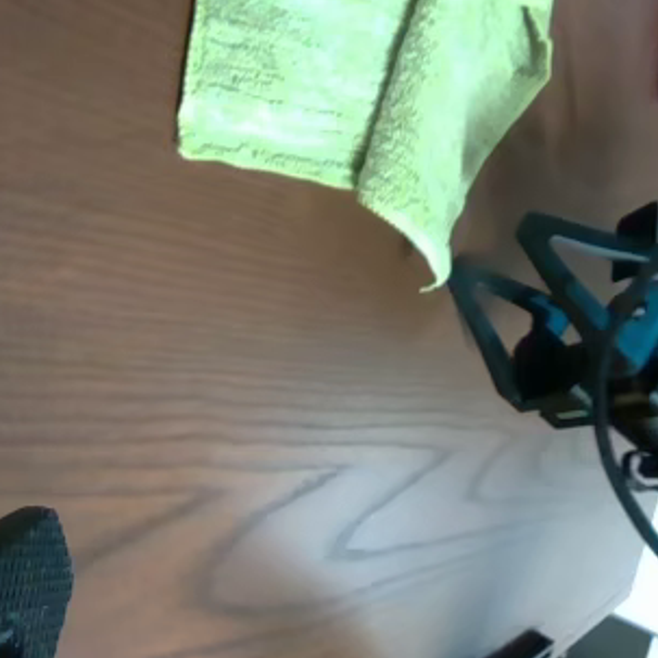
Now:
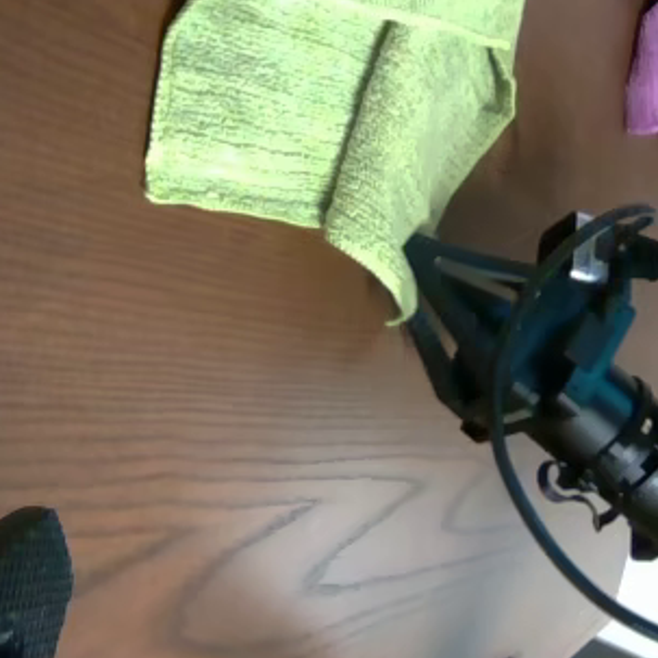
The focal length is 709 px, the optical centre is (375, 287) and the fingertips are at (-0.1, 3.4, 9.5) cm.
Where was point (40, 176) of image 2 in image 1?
[73, 128]
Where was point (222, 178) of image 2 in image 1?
[255, 135]
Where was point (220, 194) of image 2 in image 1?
[253, 151]
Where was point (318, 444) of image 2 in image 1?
[346, 409]
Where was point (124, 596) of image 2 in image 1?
[155, 554]
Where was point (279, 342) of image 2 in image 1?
[310, 304]
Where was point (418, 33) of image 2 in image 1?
out of view
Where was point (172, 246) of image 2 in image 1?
[205, 203]
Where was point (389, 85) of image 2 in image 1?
[425, 43]
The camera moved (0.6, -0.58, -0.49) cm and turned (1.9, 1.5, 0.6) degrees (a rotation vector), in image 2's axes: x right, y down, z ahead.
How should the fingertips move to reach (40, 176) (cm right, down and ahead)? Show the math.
Match in image 1: (73, 128)
Lens distortion: small
Without the rotation = (73, 128) rotated by (-1.9, -1.5, -0.6) degrees = (51, 154)
Parallax in y = 154 - 176 = -22 px
Pixels from centre = 154 - 287 = -133 px
Depth = (focal length × move down - pixels from centre × move ahead) / parallax = (709 × (-0.58) - (-133) × (-0.49)) / (-22) = (-411.22 - 65.17) / (-22) = -476.39 / (-22) = 21.7 cm
Right of the camera = (x - centre x) × depth / focal length = (40 - 375) × 21.7 / 709 = -10.3 cm
Down from the camera = (y - centre y) × depth / focal length = (176 - 287) × 21.7 / 709 = -3.4 cm
Offset = (right, down, depth) - fingertips = (-10.3, -3.4, 21.7) - (-0.1, 3.4, 9.5) = (-10.2, -6.8, 12.2) cm
Would closing now pinch that exact spot? no
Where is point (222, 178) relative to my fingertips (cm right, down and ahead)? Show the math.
Match in image 1: (255, 135)
Lens distortion: small
Without the rotation = (255, 135) rotated by (-1.9, -1.5, -0.6) degrees = (235, 160)
Parallax in y = 160 - 178 = -18 px
Pixels from centre = 160 - 287 = -127 px
Depth = (focal length × move down - pixels from centre × move ahead) / parallax = (709 × (-0.58) - (-127) × (-0.49)) / (-18) = (-411.22 - 62.23) / (-18) = -473.45 / (-18) = 26.3 cm
Right of the camera = (x - centre x) × depth / focal length = (222 - 375) × 26.3 / 709 = -5.7 cm
Down from the camera = (y - centre y) × depth / focal length = (178 - 287) × 26.3 / 709 = -4.0 cm
Offset = (right, down, depth) - fingertips = (-5.7, -4.0, 26.3) - (-0.1, 3.4, 9.5) = (-5.6, -7.4, 16.8) cm
Would closing now pinch that exact spot? no
